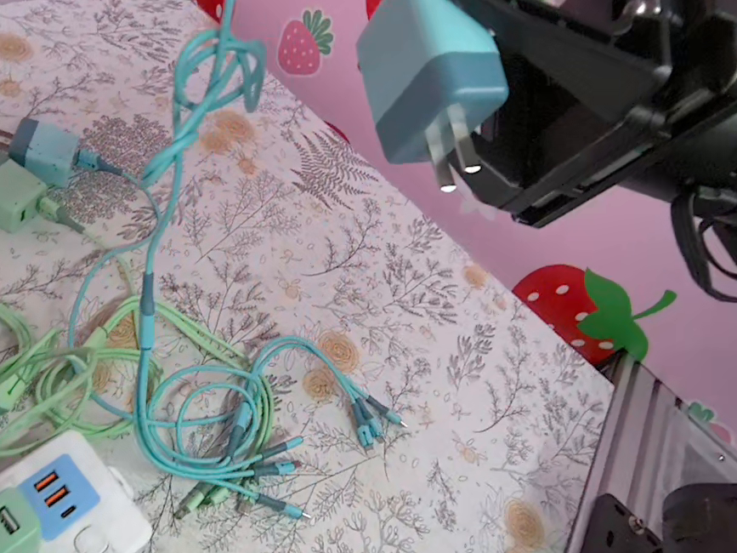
What is the distance between the camera and the power strip near (110, 528), in centimeters? Format: JSON
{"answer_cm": 29.2}
From the camera, how far is the plug near (422, 69), in centimeters? Format: JSON
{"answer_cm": 18.2}
Find the real distance, not the image one, between the power strip near (110, 528) and the blue USB block near (56, 489). Report lengths in centimeters. Format: JSON
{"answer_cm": 3.6}
The point at (509, 358) from the plug near (422, 69), distance, in centimeters? Format: JSON
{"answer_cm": 46.0}
